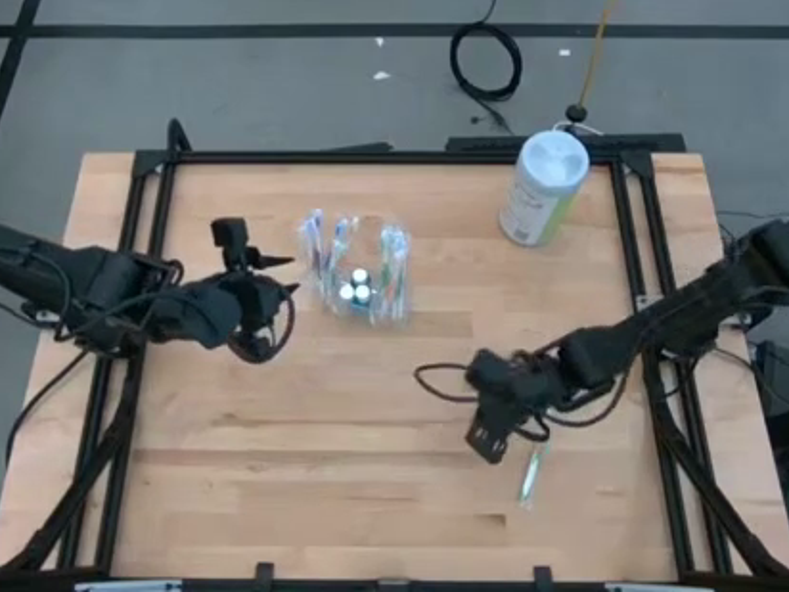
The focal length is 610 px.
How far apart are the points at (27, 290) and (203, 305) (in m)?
0.344
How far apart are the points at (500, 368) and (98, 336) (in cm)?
58.1
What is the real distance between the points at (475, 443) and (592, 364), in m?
0.182
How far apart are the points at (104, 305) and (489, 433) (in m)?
0.493
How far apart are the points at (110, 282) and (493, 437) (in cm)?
50.4
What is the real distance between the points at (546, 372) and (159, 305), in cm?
44.8
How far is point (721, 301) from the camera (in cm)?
65.7
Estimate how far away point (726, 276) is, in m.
0.654
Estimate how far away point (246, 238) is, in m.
0.726
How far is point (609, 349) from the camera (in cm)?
71.0
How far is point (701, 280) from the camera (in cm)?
66.9
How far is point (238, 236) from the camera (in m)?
0.721
